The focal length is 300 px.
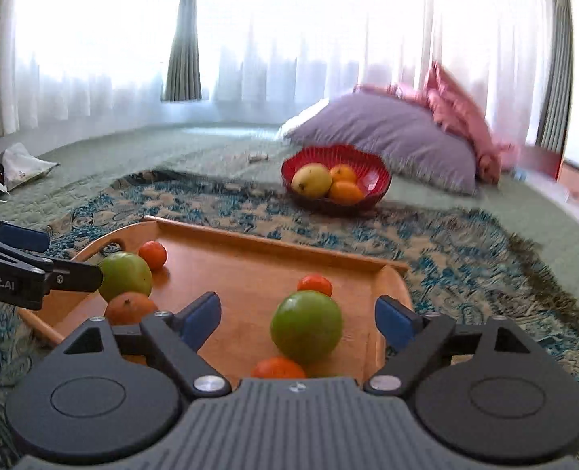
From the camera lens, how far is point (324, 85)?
1494 mm

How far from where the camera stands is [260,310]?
29.1cm

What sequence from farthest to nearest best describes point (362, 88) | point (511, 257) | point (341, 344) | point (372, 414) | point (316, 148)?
1. point (362, 88)
2. point (316, 148)
3. point (511, 257)
4. point (341, 344)
5. point (372, 414)

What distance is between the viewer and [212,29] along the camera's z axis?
147.2cm

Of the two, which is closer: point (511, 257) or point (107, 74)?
point (511, 257)

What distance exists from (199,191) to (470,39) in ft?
5.127

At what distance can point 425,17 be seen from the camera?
113.4cm

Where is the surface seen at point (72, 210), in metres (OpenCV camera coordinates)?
(-0.406, -0.042, 0.456)

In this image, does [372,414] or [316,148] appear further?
[316,148]

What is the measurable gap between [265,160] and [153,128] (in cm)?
104.8

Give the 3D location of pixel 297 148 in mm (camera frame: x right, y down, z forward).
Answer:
(27, -311, 1062)

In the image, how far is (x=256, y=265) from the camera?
36.2 centimetres

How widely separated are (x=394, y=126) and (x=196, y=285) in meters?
0.802

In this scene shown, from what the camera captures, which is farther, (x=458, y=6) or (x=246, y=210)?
(x=458, y=6)

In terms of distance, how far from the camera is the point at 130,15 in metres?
1.123

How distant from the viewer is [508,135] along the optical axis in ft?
4.146

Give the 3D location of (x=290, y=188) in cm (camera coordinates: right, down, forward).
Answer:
(0.2, -8.5, 55.2)

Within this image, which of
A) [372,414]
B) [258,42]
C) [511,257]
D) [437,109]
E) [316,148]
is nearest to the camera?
[372,414]

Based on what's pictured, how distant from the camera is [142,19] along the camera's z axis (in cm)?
121.5

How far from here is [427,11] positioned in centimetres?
111.6

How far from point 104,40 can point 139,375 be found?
1625 millimetres

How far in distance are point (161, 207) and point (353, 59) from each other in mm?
1366

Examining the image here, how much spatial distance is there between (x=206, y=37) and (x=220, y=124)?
1.894ft
